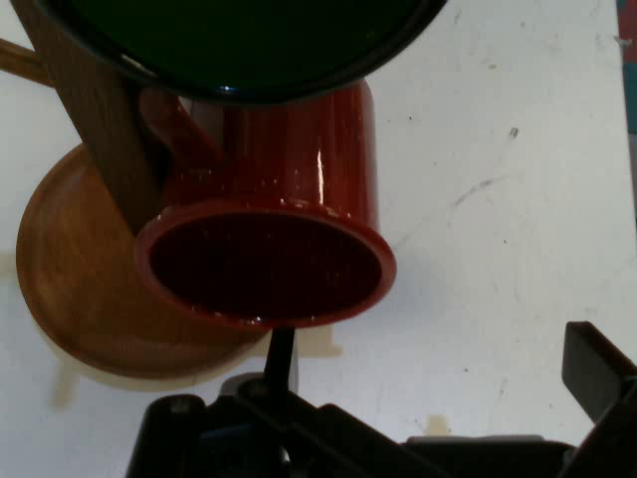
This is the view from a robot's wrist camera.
I want the one farther from the camera, the spot at pixel (185, 301) or the spot at pixel (18, 223). Use a full sentence.
=> Measured from the camera, the farther of the spot at pixel (185, 301) and the spot at pixel (18, 223) is the spot at pixel (18, 223).
The spot at pixel (521, 144) nearer to the lens than the spot at pixel (99, 85)? Reply YES or NO.
=> NO
I'm checking: the spot at pixel (402, 232) further than 200 millimetres from the camera? Reply YES or NO.
=> YES
Estimate depth: the spot at pixel (495, 245). No need to be exact. Use a full sentence.
=> From the lens, the spot at pixel (495, 245) is about 336 millimetres away.
